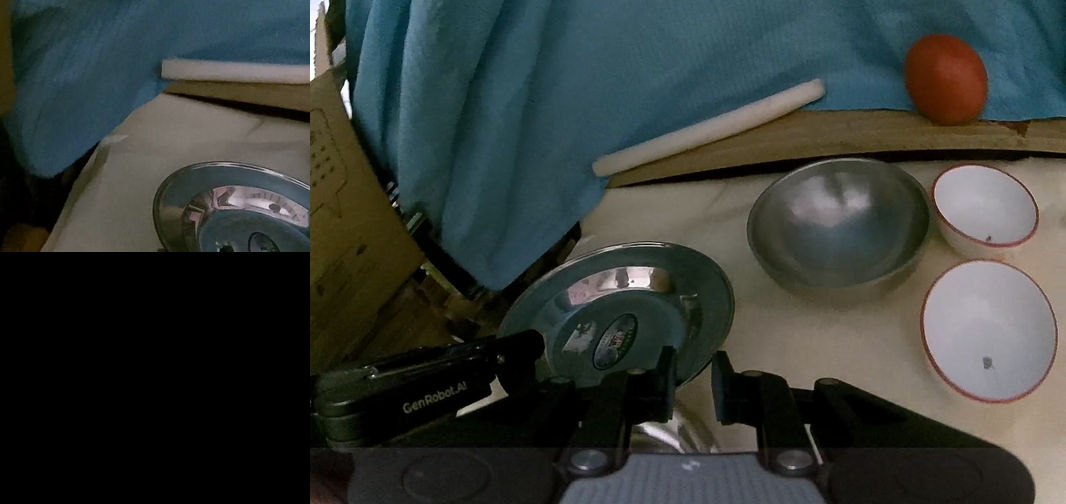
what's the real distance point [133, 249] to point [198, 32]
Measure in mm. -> about 230 mm
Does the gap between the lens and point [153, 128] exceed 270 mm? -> yes
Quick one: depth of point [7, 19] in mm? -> about 132 mm
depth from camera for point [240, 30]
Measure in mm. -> about 349 mm
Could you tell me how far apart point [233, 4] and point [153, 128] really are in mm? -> about 162 mm
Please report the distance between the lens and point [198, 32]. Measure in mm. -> about 342 mm
